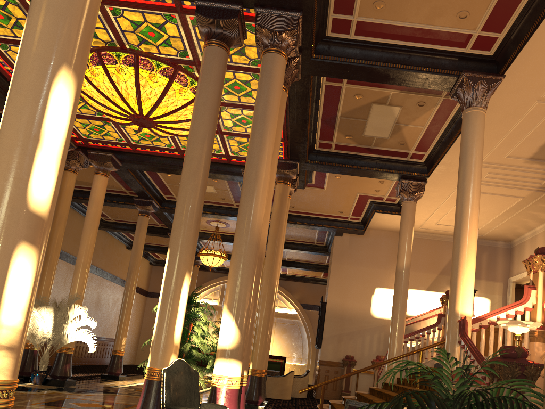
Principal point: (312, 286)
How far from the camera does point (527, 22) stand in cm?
635

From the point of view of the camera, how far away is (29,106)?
253 centimetres

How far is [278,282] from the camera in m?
11.7

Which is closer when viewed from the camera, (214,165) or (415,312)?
(214,165)

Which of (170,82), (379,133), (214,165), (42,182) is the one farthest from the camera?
(214,165)

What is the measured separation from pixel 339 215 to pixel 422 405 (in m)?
13.7

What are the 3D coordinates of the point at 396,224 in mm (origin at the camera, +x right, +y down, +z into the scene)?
(3067, -2204, 16319)

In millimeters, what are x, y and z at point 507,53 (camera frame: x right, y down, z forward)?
(2939, -3512, 6965)

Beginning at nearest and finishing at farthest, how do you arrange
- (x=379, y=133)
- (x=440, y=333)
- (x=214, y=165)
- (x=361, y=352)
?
1. (x=379, y=133)
2. (x=440, y=333)
3. (x=214, y=165)
4. (x=361, y=352)

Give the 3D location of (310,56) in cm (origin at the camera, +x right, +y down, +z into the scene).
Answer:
(-3, -362, 726)

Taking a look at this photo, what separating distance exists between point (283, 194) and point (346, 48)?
4.25 meters

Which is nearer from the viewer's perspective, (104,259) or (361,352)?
(361,352)

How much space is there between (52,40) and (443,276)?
50.9 feet

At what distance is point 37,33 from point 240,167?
9963 millimetres

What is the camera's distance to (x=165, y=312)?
578 centimetres

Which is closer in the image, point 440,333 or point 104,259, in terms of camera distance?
point 440,333

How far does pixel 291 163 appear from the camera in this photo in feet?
36.3

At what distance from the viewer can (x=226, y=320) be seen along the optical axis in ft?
19.1

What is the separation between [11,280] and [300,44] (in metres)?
5.90

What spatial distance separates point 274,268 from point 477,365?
19.5ft

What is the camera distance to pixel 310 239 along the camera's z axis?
19118 millimetres

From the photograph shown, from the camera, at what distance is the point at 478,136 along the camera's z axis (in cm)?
717

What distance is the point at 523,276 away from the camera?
51.2 ft
